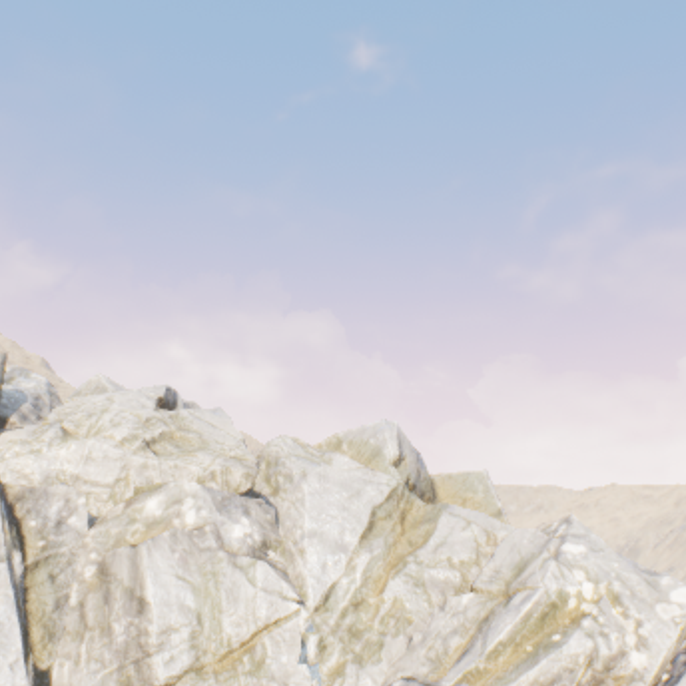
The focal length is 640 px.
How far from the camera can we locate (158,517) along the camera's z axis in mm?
27536

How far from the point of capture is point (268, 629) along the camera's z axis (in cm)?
2391

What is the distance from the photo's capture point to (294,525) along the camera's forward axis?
2729 cm

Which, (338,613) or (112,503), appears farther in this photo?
(112,503)

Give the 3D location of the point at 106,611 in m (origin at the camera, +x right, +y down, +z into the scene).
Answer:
(-9.07, 10.08, 25.01)

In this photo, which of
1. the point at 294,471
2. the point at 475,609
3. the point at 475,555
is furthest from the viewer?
the point at 294,471

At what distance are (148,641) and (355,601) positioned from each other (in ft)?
24.8

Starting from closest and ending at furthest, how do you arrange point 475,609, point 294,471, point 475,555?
point 475,609
point 475,555
point 294,471

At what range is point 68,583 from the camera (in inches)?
1029

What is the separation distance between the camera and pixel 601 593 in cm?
2199

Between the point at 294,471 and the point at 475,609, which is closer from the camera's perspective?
the point at 475,609

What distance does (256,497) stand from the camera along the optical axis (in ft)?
100

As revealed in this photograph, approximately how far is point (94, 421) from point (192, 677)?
13.1 meters

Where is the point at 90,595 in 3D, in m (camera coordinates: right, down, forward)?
(-9.99, 9.79, 25.71)

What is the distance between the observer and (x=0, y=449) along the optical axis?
28.2m

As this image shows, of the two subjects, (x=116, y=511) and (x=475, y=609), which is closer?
(x=475, y=609)

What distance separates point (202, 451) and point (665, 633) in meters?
20.4

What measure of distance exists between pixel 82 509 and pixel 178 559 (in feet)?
18.9

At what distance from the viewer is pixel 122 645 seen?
78.6 feet

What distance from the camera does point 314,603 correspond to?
24.3 metres

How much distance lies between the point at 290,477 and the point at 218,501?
3437 millimetres

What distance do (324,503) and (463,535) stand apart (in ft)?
19.4

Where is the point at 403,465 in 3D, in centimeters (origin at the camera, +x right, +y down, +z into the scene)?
(275, 571, 3149)
